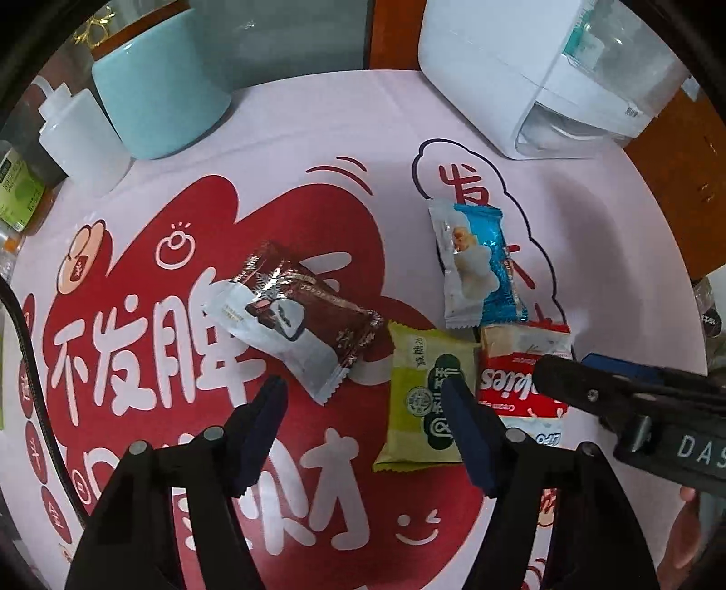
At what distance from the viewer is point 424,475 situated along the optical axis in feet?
0.399

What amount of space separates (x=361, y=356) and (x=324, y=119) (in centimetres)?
18.6

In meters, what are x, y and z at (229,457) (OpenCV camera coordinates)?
(-0.036, 0.041, 0.062)

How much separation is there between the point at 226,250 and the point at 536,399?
193mm

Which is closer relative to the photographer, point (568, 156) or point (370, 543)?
point (370, 543)

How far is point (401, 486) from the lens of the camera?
0.120m

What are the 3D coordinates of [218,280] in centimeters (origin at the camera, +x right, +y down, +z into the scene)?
(-8.1, -1.5, 14.5)

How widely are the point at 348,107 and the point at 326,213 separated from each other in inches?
4.69

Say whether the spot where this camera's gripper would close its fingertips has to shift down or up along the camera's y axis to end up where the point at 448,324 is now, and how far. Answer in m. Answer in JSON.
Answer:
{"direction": "up", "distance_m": 0.026}

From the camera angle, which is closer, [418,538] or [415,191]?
[418,538]

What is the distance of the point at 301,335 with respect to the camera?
0.409 ft

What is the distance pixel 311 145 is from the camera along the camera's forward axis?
0.178m

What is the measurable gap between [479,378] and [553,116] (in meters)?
0.190

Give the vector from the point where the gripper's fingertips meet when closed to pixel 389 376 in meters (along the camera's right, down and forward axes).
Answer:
(0.014, 0.000, 0.005)

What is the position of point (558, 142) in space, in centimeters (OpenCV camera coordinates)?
(16.8, -14.0, 16.1)

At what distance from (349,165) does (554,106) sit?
0.150 m

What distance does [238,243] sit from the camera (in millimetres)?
152

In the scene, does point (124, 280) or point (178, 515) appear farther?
point (124, 280)

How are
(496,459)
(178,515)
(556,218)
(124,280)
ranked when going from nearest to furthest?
1. (496,459)
2. (178,515)
3. (124,280)
4. (556,218)

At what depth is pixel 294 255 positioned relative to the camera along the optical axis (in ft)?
0.497

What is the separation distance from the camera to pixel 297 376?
0.408 ft

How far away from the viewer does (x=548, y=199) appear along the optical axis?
0.180m

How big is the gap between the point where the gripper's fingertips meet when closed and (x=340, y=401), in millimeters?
14

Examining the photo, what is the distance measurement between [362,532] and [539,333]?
14.6cm

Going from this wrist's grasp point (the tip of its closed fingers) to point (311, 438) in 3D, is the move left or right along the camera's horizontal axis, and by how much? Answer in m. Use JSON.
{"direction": "left", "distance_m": 0.024}

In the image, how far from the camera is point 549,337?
0.441ft

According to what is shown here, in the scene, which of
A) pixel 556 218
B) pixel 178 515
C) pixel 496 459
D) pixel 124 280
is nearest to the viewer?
pixel 496 459
